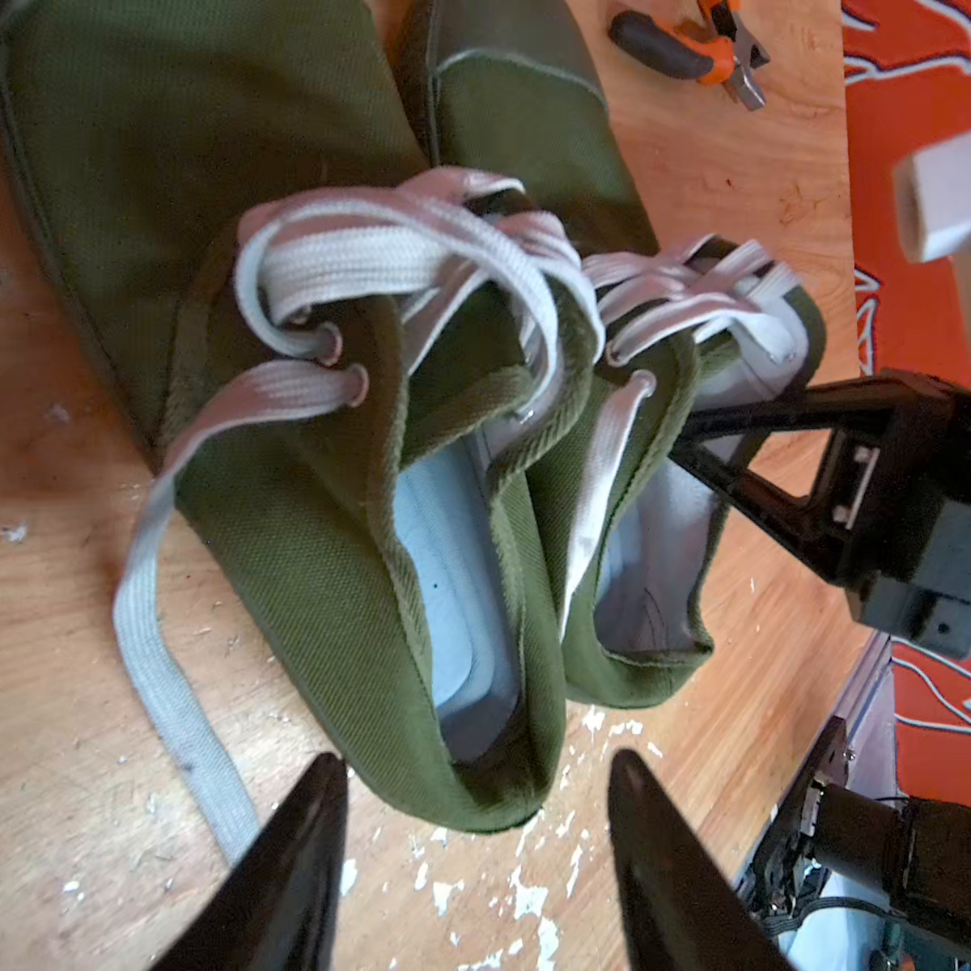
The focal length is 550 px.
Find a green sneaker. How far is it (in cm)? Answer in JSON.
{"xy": [345, 392], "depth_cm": 10.9}
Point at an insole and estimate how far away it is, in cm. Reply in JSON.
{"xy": [474, 595], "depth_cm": 18.6}
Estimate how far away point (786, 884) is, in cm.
42.9
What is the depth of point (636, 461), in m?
0.171
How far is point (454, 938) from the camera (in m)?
0.221
